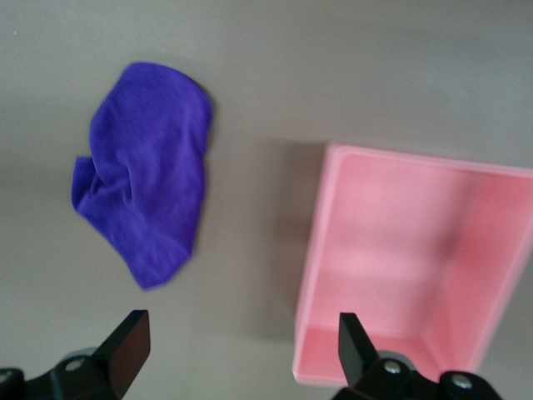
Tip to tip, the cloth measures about 280 mm.
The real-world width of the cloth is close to 179 mm.
